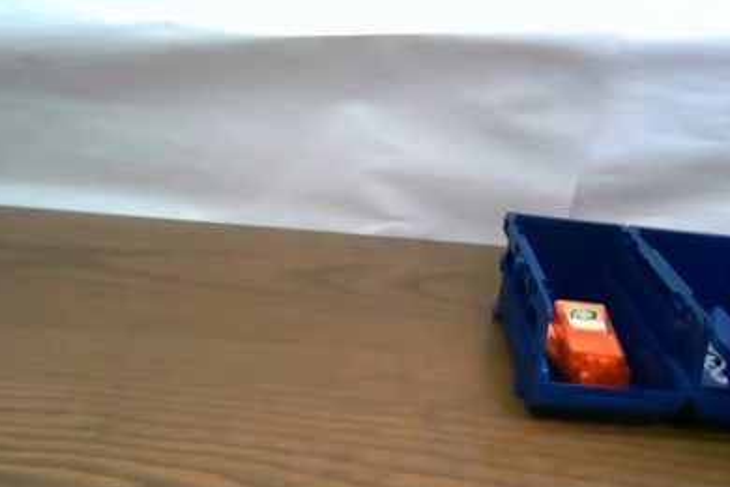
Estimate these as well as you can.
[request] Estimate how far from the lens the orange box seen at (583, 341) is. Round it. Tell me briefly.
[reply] Depth: 16 inches.
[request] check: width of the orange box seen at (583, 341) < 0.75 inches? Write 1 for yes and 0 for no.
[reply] 0
